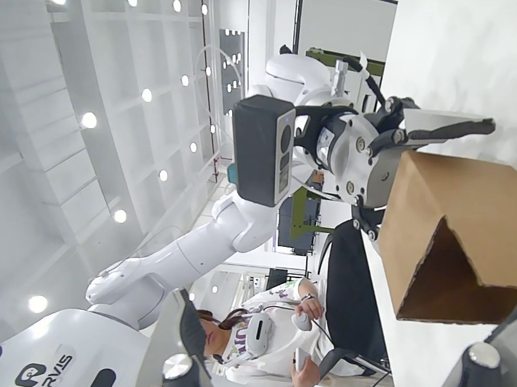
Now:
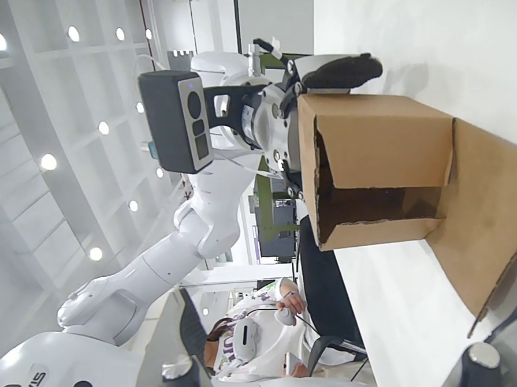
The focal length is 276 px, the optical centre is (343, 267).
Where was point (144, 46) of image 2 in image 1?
[198, 20]
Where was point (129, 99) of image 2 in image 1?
[175, 71]
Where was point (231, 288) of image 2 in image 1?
[244, 271]
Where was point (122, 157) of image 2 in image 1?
[160, 126]
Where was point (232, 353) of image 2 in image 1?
[243, 345]
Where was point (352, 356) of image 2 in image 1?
[361, 370]
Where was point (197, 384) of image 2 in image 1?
on the gripper
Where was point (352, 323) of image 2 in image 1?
[368, 338]
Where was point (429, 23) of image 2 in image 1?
out of view
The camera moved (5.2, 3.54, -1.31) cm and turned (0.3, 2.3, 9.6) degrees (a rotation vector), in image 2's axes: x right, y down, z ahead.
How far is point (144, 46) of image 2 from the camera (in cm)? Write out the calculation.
Same point in image 1: (198, 20)
Lens distortion: too large to triangulate
Estimated depth ≈ 540.0 cm
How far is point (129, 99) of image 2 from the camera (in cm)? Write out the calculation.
Same point in image 1: (175, 71)
Lens distortion: too large to triangulate
Estimated depth ≈ 513.2 cm
